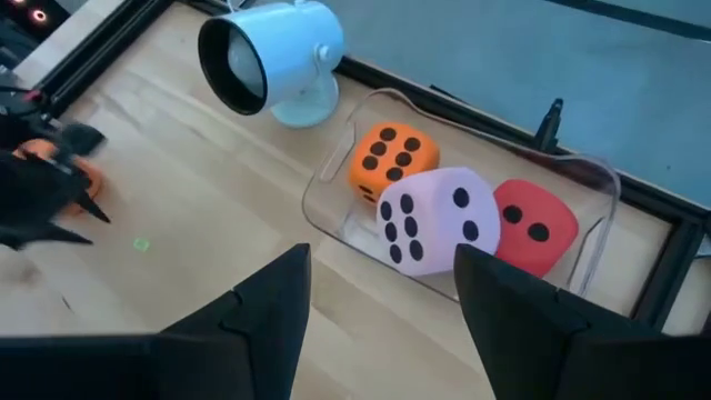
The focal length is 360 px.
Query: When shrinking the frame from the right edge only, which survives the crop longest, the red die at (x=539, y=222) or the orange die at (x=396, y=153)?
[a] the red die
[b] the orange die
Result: b
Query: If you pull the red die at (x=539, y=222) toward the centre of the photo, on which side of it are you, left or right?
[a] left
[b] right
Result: a
